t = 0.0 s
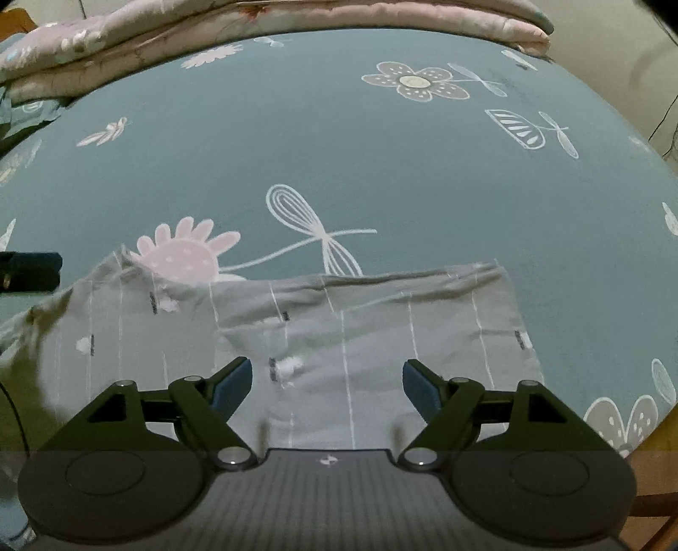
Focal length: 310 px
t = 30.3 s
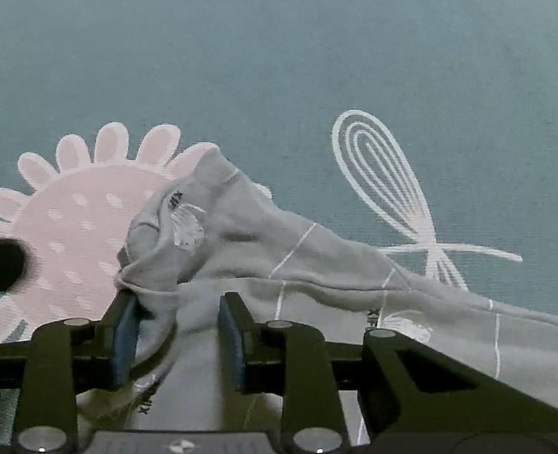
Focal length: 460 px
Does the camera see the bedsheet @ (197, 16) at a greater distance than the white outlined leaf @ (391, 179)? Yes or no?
Yes
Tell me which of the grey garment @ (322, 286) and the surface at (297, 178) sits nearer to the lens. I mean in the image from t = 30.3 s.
grey garment @ (322, 286)
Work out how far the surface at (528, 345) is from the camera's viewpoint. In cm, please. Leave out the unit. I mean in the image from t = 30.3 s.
16.1
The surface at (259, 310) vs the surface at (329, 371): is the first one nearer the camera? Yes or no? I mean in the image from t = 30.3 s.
No
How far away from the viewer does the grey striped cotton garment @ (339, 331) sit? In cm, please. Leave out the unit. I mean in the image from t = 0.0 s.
23.1
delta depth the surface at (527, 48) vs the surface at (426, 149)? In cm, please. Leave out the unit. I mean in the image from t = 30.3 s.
4.7
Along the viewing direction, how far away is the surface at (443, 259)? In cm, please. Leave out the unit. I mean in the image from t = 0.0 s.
25.9
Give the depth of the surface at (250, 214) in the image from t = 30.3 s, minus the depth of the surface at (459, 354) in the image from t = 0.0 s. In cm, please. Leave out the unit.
-4.4
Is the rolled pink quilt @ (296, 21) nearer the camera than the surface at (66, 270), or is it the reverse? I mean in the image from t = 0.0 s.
surface at (66, 270)
